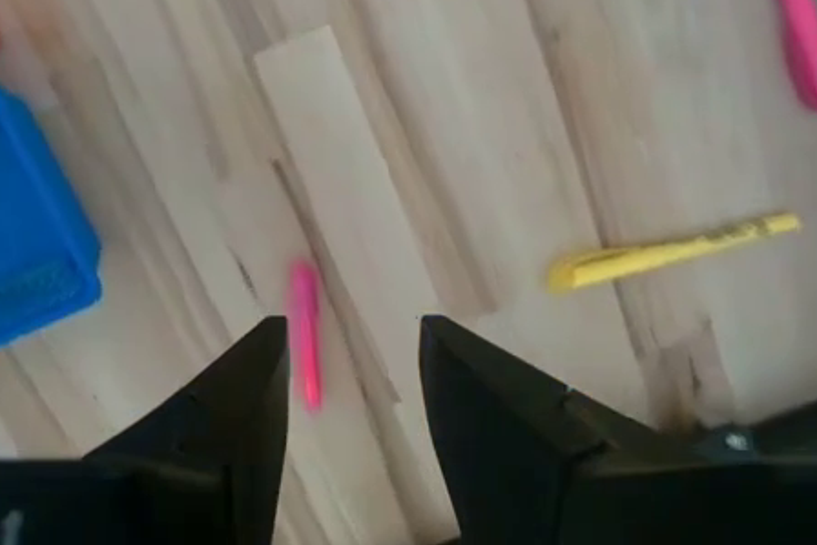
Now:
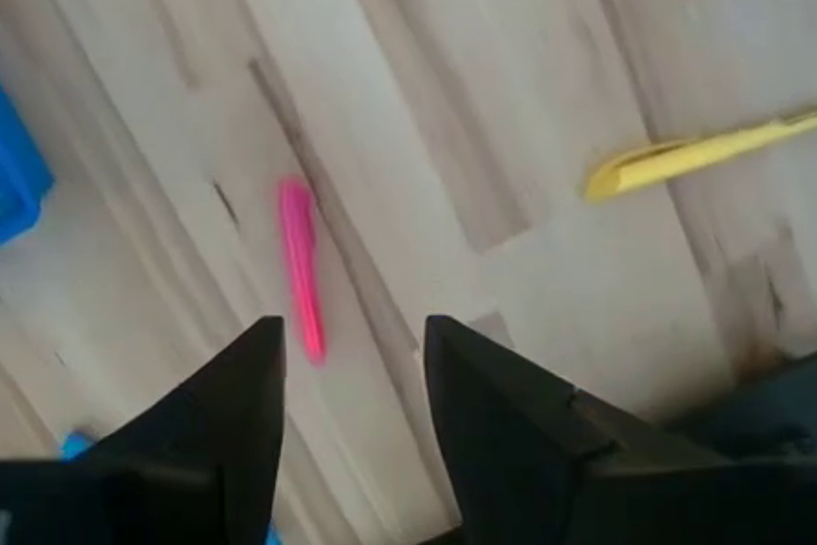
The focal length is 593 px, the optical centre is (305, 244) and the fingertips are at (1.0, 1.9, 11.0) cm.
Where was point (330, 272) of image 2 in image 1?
[330, 338]
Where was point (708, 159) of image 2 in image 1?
[647, 265]
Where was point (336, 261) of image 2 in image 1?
[335, 329]
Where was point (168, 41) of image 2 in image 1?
[207, 141]
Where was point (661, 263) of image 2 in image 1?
[605, 345]
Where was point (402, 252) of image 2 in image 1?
[390, 324]
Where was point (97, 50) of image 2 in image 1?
[147, 146]
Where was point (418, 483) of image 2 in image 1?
[391, 517]
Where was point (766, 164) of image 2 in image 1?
[693, 272]
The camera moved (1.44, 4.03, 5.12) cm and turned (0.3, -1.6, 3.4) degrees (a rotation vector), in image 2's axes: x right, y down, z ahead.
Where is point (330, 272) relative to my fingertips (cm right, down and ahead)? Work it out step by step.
Match in image 1: (330, 338)
Lens distortion: small
Without the rotation = (330, 338) rotated by (-0.3, 1.6, -3.4) degrees = (352, 339)
Parallax in y = 339 - 272 = 67 px
Pixels from centre = 339 - 244 = 95 px
Depth = (focal length × move down - pixels from centre × move ahead) / parallax = (593 × 4.03 - 95 × 5.12) / 67 = (2389.79 - 486.4) / 67 = 1903.39 / 67 = 28.4 cm
Right of the camera = (x - centre x) × depth / focal length = (330 - 305) × 28.4 / 593 = 1.2 cm
Down from the camera = (y - centre y) × depth / focal length = (272 - 244) × 28.4 / 593 = 1.3 cm
Offset = (right, down, depth) - fingertips = (1.2, 1.3, 28.4) - (1.0, 1.9, 11.0) = (0.2, -0.6, 17.4) cm
Between the fingers? no
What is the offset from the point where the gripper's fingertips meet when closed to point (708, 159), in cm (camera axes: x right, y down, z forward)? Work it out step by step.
Match in image 1: (647, 265)
Lens distortion: small
Without the rotation = (647, 265) rotated by (-0.3, 1.6, -3.4) degrees = (670, 247)
Parallax in y = 247 - 159 = 88 px
Pixels from centre = 247 - 244 = 3 px
Depth = (focal length × move down - pixels from centre × move ahead) / parallax = (593 × 4.03 - 3 × 5.12) / 88 = (2389.79 - 15.36) / 88 = 2374.43 / 88 = 27.0 cm
Right of the camera ≈ 18.6 cm
Down from the camera ≈ -3.9 cm
Offset = (right, down, depth) - fingertips = (18.6, -3.9, 27.0) - (1.0, 1.9, 11.0) = (17.6, -5.8, 16.0) cm
Between the fingers? no
